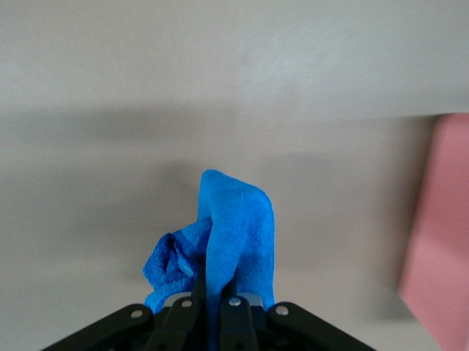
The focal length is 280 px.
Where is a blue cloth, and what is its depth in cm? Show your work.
Pixel: (230, 235)
Edge pixels: (176, 231), (272, 293)
Size in pixels = sqrt((272 - 176)**2 + (293 - 231)**2) = 114 px
Real size ~ 5.9 cm
Depth = focal length * real size / size in pixels = 280 * 5.9 / 114 = 14.5 cm
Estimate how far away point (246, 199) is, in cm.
14.3
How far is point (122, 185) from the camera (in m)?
0.263
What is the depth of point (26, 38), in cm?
22.2
